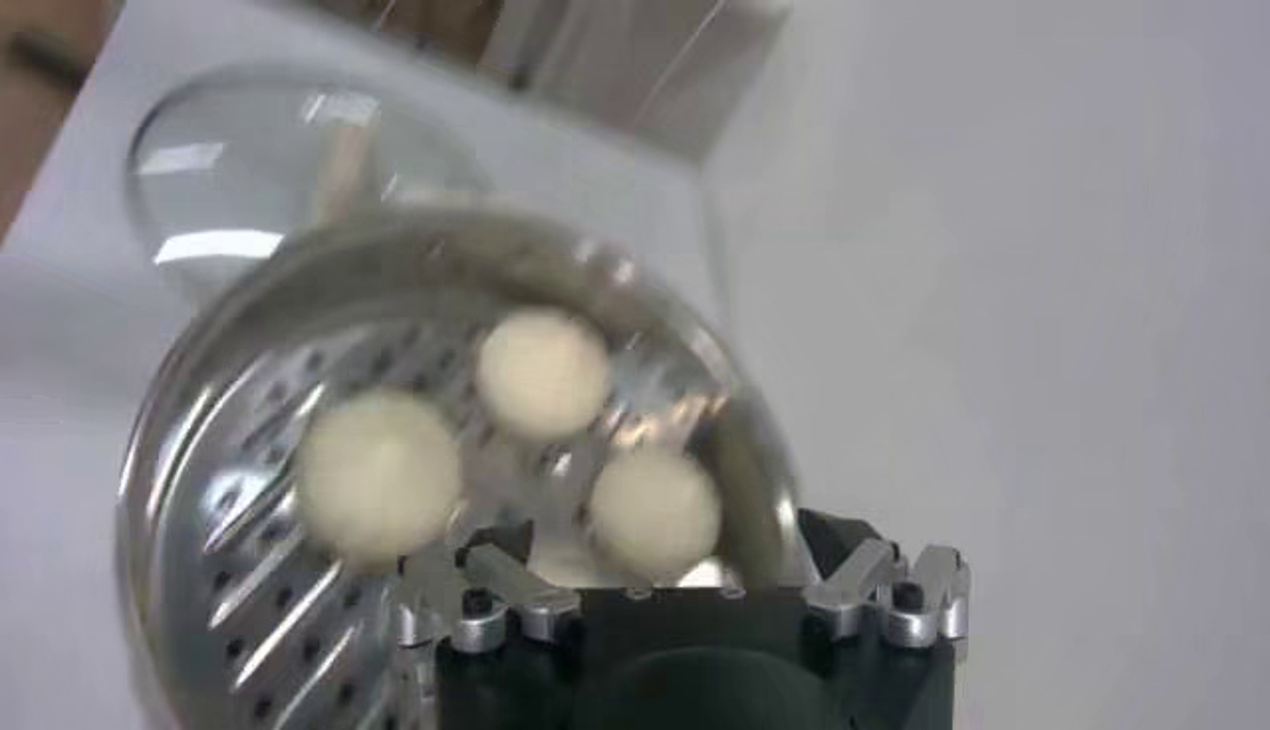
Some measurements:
From this photo, how wide is the smooth cream-white baozi at (378, 457)?
Answer:
6.6 cm
Tell me the distance from the viewpoint to the smooth cream-white baozi at (378, 457).
Answer:
27.2 cm
